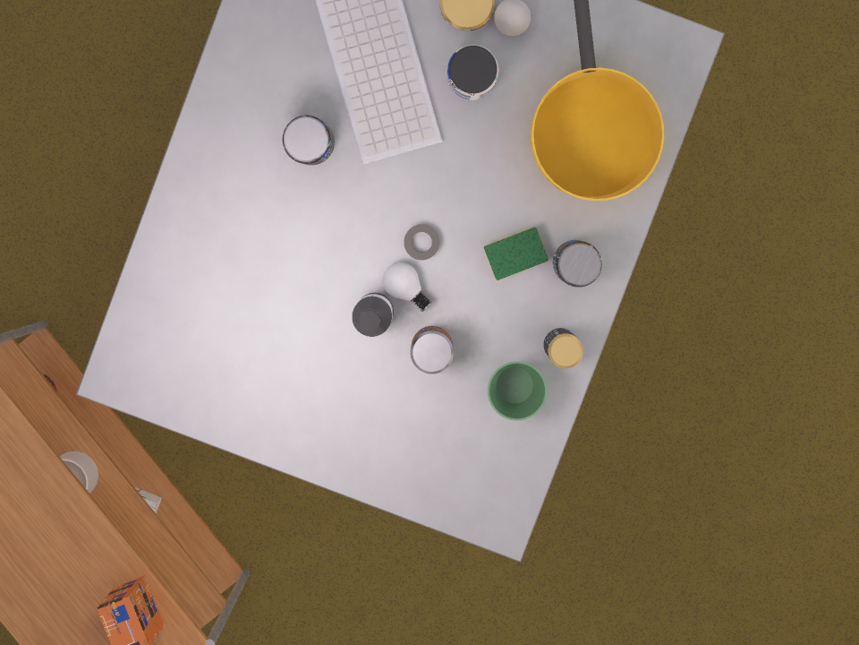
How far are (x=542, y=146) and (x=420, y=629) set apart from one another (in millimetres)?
1338

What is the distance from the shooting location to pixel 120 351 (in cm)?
303.3

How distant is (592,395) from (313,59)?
1204 mm

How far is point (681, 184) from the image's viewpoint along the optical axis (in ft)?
12.813

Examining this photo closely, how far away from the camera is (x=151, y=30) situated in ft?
12.762

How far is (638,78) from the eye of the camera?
3002 millimetres

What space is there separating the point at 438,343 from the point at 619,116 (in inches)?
18.25

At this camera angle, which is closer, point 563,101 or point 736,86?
point 563,101

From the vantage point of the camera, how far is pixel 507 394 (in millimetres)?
3031

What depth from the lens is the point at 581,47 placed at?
288.3 cm

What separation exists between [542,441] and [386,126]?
0.553 meters

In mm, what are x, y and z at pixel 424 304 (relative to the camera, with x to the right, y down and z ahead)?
(-8, -29, 2988)

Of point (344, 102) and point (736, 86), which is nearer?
point (344, 102)

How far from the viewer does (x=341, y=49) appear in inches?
117.59

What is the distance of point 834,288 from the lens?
3918 millimetres

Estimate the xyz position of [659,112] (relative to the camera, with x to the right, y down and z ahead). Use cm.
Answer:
(34.7, -31.6, 289.1)
